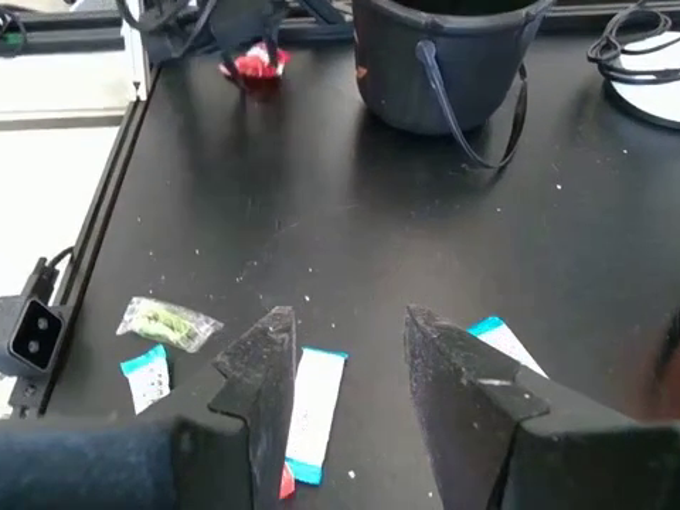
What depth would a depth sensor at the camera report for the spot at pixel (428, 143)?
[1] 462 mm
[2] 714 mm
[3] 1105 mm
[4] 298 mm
[1]
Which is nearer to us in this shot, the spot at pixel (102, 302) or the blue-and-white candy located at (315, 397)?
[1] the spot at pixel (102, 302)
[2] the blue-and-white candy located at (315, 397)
[2]
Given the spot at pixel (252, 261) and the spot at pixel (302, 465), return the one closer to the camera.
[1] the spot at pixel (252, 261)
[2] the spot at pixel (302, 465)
[2]
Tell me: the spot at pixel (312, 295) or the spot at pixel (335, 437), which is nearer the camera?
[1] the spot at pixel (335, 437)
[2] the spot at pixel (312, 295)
[1]
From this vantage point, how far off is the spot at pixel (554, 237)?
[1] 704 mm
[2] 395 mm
[2]
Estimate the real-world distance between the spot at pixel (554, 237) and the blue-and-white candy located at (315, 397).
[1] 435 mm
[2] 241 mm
[2]
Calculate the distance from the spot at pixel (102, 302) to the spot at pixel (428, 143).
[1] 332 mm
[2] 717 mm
[1]
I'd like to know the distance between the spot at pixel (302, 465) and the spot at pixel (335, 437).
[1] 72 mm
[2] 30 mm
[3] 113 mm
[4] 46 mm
[2]
